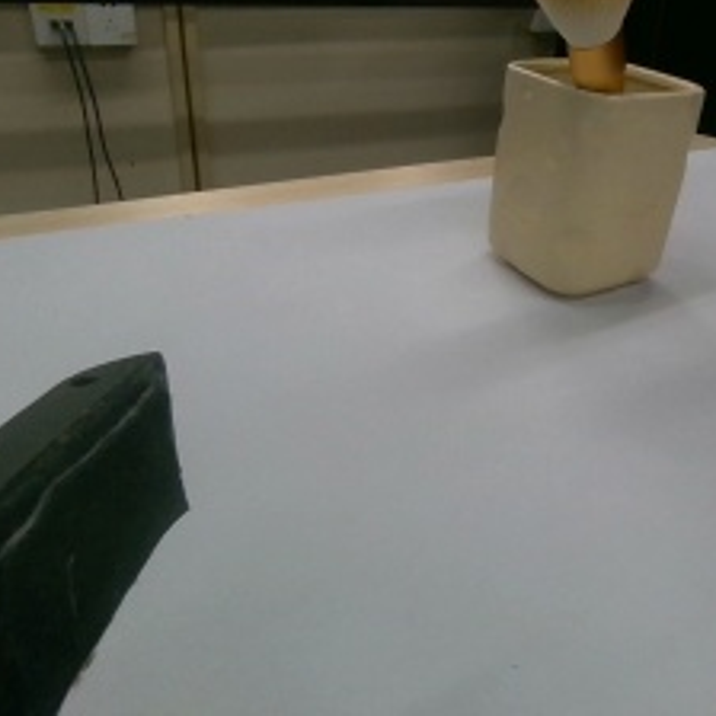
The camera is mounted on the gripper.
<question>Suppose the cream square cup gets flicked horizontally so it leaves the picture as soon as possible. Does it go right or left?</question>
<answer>right</answer>
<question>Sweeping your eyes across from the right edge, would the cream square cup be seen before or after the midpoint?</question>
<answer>before</answer>
